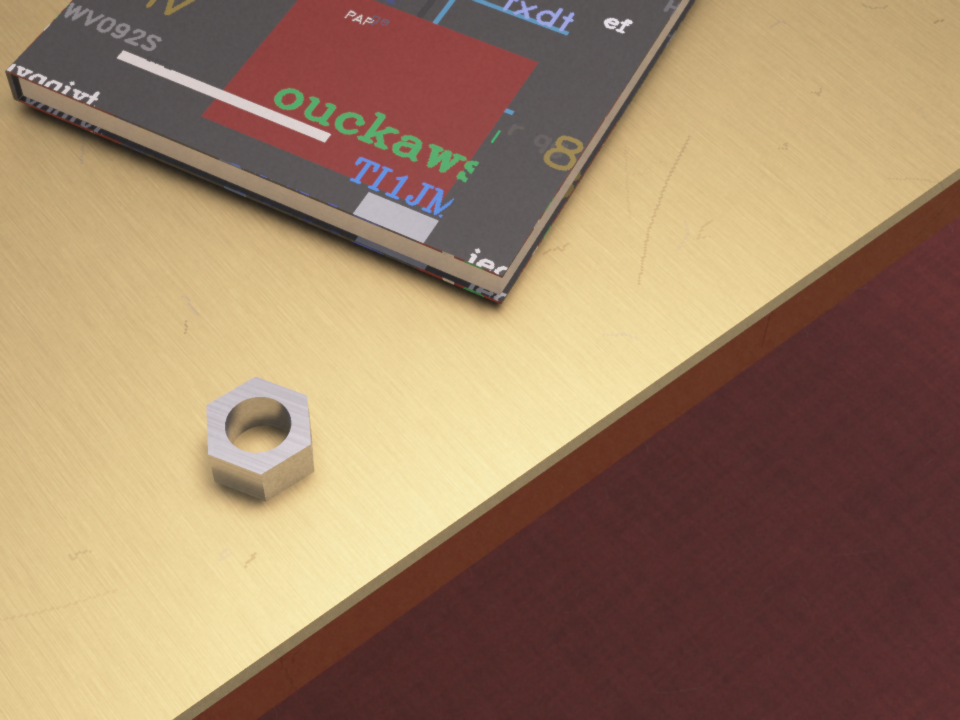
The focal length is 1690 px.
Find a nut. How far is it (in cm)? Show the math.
Position in the image: (249, 414)
Opposite edges: (254, 377), (264, 500)
Apparent size = √((264 - 254)² + (500 - 377)²) = 123 px
Physical size ≈ 3.2 cm
Distance = focal length × physical size / apparent size = 1690 × 3.2 / 123 = 44.0 cm
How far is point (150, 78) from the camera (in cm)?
49.3
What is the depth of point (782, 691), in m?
1.078
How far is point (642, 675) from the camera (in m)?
1.083
